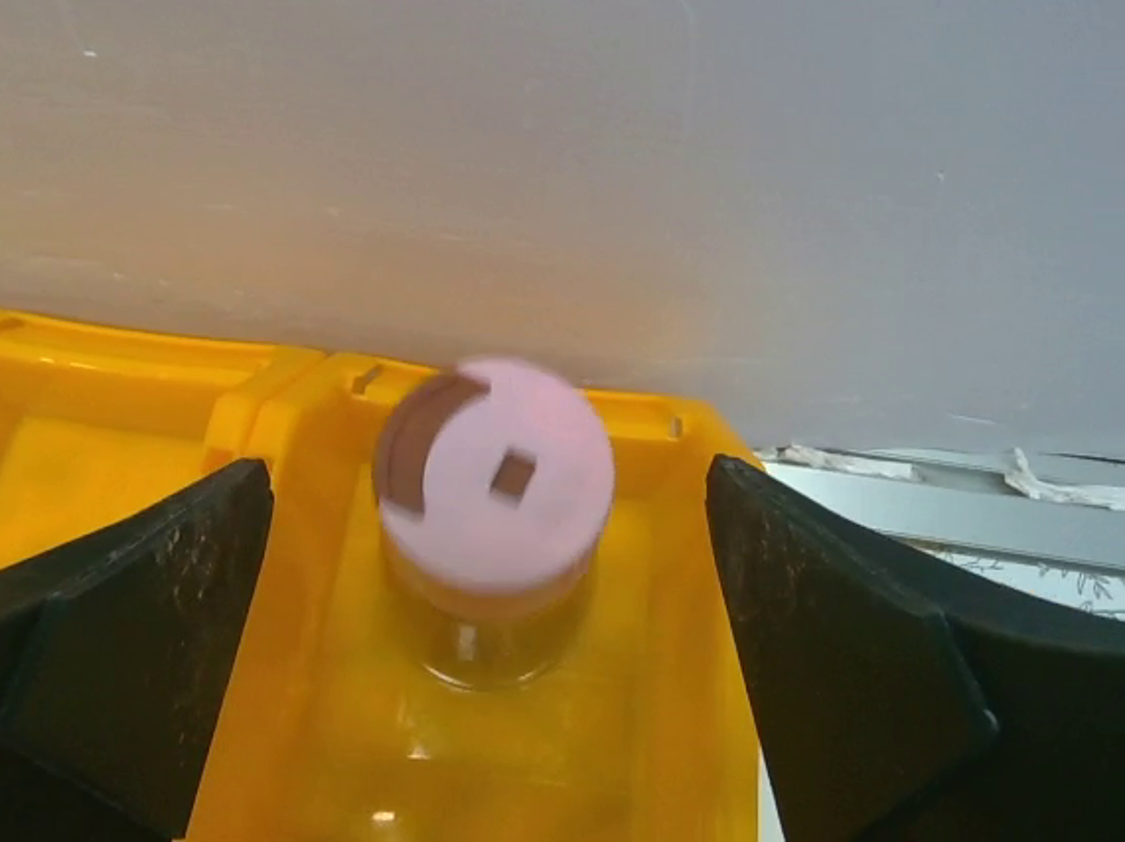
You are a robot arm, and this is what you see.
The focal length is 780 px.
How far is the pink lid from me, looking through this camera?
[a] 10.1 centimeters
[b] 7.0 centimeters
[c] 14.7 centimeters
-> [c]
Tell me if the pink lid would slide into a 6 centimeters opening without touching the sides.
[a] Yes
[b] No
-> [a]
